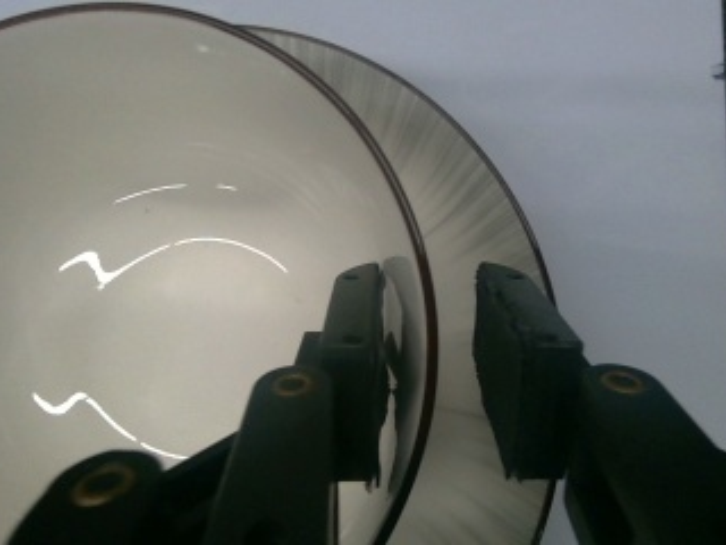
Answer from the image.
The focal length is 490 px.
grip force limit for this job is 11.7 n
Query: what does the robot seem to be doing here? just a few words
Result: gripping the bowl's rim
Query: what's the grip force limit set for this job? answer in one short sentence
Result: the grip force limit is 11.7 n.
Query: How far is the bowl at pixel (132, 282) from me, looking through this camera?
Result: 6.3 in.
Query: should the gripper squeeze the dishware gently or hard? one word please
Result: gently
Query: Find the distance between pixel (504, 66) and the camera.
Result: 6.1 in.
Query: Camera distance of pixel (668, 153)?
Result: 5.7 in.
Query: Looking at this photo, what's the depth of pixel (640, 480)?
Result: 2.1 in.
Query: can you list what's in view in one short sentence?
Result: there's a shiny cream bowl with a dark rim, a plate-like dish with a streaky edge under it, and black gripper fingers over a pale surface.
